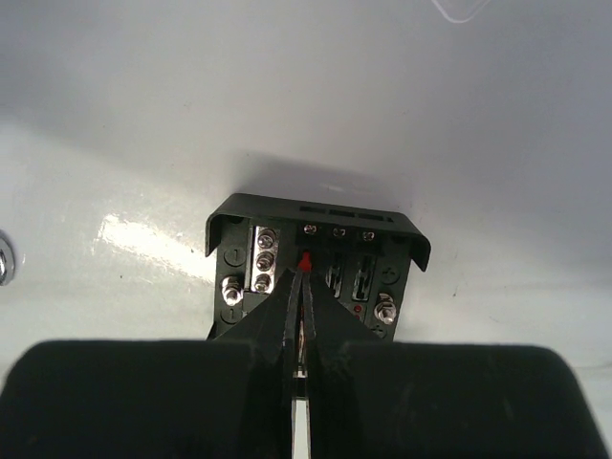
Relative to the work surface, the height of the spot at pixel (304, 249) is 0.027m.
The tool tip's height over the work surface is 0.032m.
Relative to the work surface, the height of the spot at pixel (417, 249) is 0.025m.
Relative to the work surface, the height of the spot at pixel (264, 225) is 0.025m.
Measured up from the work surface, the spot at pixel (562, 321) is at 0.000m.
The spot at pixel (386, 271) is 0.024m above the work surface.
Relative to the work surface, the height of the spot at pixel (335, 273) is 0.026m.
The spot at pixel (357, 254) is 0.026m above the work surface.
